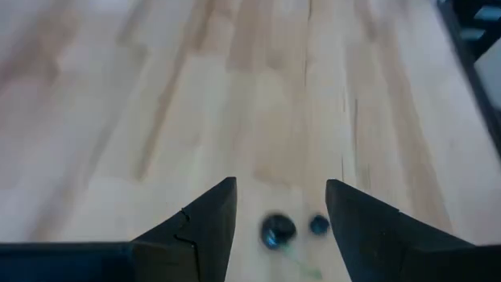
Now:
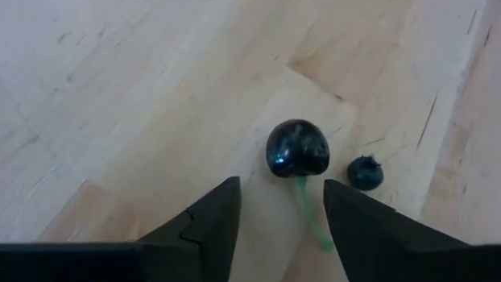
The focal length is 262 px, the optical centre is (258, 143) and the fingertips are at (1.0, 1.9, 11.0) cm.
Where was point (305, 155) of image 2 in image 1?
[282, 232]
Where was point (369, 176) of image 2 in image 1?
[320, 225]
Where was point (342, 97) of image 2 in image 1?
[289, 183]
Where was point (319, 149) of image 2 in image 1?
[288, 226]
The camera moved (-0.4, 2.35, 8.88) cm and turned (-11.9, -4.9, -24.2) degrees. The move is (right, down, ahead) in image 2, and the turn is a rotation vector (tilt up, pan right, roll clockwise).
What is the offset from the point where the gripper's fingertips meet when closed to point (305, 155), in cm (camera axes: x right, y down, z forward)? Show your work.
Same point in image 1: (282, 232)
Lens distortion: small
Corrected for the turn = (282, 232) rotated by (11.9, 4.9, 24.2) degrees = (276, 183)
Parallax in x = 276 - 305 = -29 px
Pixels from centre = 276 - 258 = 18 px
Depth = (focal length * move right - pixels from centre * move ahead) / parallax = (262 * (-0.4) - 18 * 8.88) / (-29) = (-104.8 - 159.84) / (-29) = -264.64 / (-29) = 9.1 cm
Right of the camera = (x - centre x) * depth / focal length = (305 - 258) * 9.1 / 262 = 1.6 cm
Down from the camera = (y - centre y) * depth / focal length = (155 - 143) * 9.1 / 262 = 0.4 cm
From the fingertips = (right, down, depth) - fingertips = (1.6, 0.4, 9.1) - (1.0, 1.9, 11.0) = (0.6, -1.5, -1.9) cm
Between the fingers? no
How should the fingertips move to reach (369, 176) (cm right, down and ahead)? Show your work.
Same point in image 1: (320, 225)
Lens distortion: small
Corrected for the turn = (320, 225) rotated by (11.9, 4.9, 24.2) degrees = (313, 192)
Parallax in x = 313 - 369 = -56 px
Pixels from centre = 313 - 258 = 55 px
Depth = (focal length * move right - pixels from centre * move ahead) / parallax = (262 * (-0.4) - 55 * 8.88) / (-56) = (-104.8 - 488.4) / (-56) = -593.2 / (-56) = 10.6 cm
Right of the camera = (x - centre x) * depth / focal length = (369 - 258) * 10.6 / 262 = 4.5 cm
Down from the camera = (y - centre y) * depth / focal length = (176 - 143) * 10.6 / 262 = 1.3 cm
From the fingertips = (right, down, depth) - fingertips = (4.5, 1.3, 10.6) - (1.0, 1.9, 11.0) = (3.5, -0.6, -0.4) cm
Between the fingers? maybe
